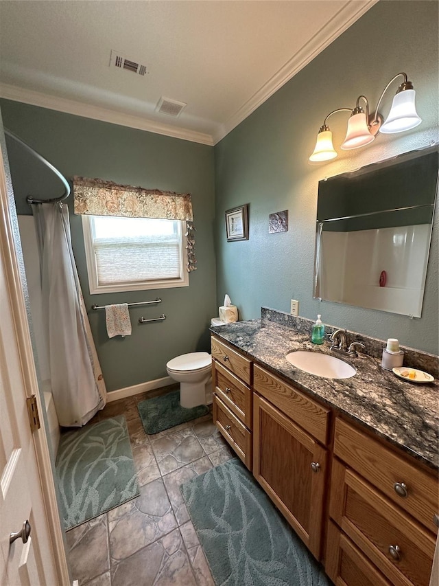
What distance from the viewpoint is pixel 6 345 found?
0.60 meters

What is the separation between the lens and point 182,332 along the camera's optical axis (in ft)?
8.76

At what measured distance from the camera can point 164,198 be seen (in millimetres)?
2336

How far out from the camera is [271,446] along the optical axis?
1.28 meters

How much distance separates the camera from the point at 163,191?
7.69ft

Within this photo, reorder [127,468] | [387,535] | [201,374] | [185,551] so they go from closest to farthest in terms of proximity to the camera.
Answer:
[387,535], [185,551], [127,468], [201,374]

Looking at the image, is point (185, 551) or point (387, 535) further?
point (185, 551)

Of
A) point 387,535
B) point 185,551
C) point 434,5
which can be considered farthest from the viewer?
point 185,551

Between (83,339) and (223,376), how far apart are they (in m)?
1.26

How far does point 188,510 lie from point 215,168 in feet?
9.50

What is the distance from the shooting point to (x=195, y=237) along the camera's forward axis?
2.59 meters

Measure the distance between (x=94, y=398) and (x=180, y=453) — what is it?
0.93m

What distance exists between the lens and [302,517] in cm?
111

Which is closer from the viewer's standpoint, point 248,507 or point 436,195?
point 436,195

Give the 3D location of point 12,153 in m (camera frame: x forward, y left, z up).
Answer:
(1.80, 1.59, 1.07)

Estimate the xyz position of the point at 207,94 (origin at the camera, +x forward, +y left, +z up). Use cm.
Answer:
(184, 9, 156)

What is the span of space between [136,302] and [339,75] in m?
2.28

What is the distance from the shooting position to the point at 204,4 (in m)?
1.18

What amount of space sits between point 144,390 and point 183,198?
2.09 meters

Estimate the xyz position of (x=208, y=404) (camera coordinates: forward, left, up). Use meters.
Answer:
(2.32, 0.11, -1.10)

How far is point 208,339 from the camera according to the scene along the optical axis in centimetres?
285

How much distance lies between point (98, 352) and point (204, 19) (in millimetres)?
2540
